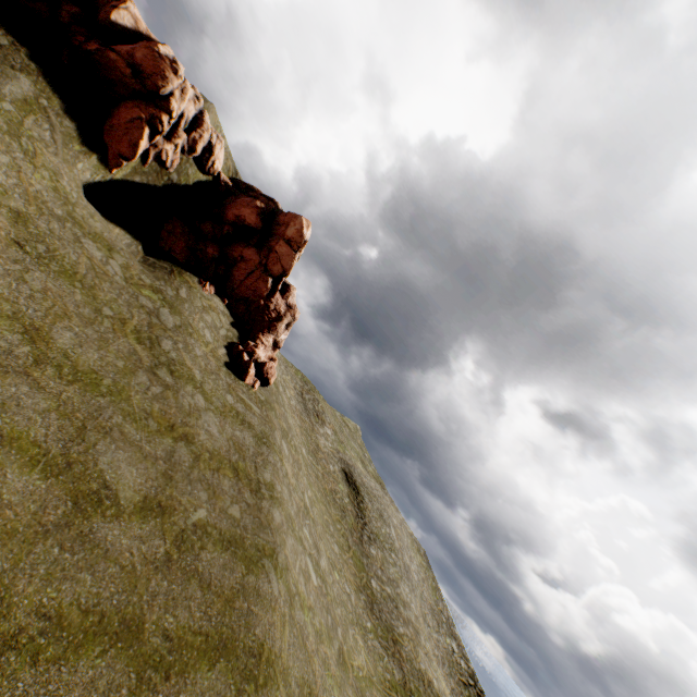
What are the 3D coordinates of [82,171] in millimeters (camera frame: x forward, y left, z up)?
(15961, 12195, 8105)

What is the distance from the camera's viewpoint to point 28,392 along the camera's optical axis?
9648mm

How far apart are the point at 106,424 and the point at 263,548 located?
7368 mm

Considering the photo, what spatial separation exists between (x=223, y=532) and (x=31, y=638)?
233 inches

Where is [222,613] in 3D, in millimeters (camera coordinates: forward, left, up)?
(10641, 3841, -8097)

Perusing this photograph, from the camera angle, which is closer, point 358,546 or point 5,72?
point 5,72

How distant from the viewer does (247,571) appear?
12344 mm

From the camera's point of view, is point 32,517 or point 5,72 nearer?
point 32,517

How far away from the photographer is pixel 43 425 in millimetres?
9539

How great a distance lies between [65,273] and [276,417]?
504 inches

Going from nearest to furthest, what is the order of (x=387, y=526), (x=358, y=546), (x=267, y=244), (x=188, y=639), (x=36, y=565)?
(x=36, y=565) < (x=188, y=639) < (x=267, y=244) < (x=358, y=546) < (x=387, y=526)

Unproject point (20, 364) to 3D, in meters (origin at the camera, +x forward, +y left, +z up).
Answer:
(9.82, 9.25, -0.44)

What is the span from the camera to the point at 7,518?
780cm

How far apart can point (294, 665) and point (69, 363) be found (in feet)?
42.6

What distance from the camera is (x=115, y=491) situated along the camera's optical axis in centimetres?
1023

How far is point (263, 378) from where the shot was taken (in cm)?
2195

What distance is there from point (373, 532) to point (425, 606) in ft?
45.7

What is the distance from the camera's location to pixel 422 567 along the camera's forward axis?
159 feet

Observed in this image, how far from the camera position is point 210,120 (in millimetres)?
23844

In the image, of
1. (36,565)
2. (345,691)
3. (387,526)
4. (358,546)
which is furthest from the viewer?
(387,526)

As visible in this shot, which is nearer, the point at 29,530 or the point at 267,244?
the point at 29,530

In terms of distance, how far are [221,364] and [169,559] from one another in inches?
415

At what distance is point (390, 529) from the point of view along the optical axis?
38.5 meters
